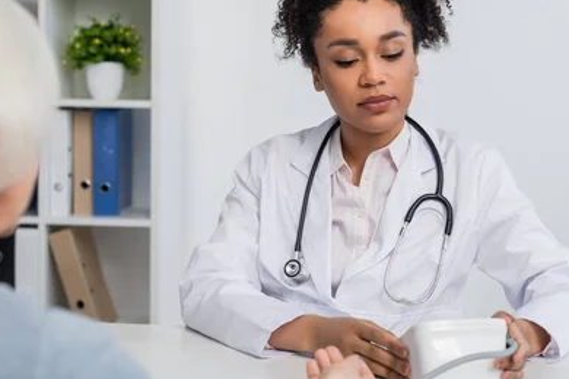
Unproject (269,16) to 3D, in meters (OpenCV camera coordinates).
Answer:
(-0.05, -0.53, 3.33)

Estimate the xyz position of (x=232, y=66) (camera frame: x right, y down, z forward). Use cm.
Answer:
(-16, -38, 336)

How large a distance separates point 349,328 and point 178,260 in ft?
6.19

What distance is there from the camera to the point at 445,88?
10.7ft

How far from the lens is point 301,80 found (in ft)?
10.9

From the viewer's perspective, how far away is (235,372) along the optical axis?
1534mm

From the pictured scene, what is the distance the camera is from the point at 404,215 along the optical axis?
6.19ft

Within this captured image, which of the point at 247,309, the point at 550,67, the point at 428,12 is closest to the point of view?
the point at 247,309

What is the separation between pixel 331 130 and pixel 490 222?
0.36 meters

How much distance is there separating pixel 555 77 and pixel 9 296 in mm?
2649

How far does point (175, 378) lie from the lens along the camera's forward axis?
1.48 meters

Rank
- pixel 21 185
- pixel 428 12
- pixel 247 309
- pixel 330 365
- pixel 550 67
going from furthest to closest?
pixel 550 67
pixel 428 12
pixel 247 309
pixel 330 365
pixel 21 185

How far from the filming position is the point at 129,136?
11.3 feet

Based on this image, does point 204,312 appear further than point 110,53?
No

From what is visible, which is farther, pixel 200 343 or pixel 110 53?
pixel 110 53

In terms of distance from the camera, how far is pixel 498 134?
3243 mm

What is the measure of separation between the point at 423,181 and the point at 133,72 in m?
1.63

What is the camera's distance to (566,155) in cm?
322

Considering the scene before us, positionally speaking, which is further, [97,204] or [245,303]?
[97,204]

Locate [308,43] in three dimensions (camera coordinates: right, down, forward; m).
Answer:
(0.04, -0.27, 2.00)

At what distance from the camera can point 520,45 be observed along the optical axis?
3210 millimetres

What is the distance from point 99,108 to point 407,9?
5.08ft

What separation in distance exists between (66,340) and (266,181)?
1.21 metres
